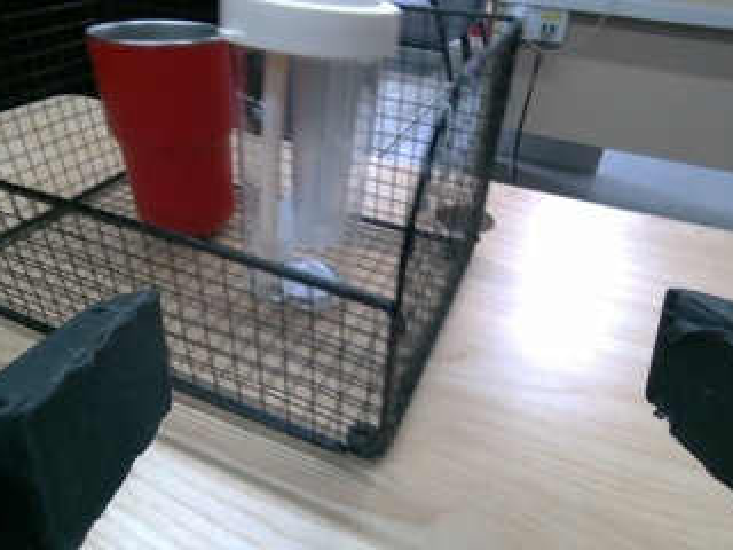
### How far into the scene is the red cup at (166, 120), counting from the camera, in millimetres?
I'd estimate 303 mm.

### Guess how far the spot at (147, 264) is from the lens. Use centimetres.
35.1 cm.

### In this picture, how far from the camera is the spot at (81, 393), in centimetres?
Around 6.3 cm.

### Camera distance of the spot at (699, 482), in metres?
Looks like 0.236 m.

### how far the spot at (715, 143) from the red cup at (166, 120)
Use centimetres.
Roughly 157.1 cm.

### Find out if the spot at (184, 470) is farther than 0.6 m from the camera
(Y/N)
N.

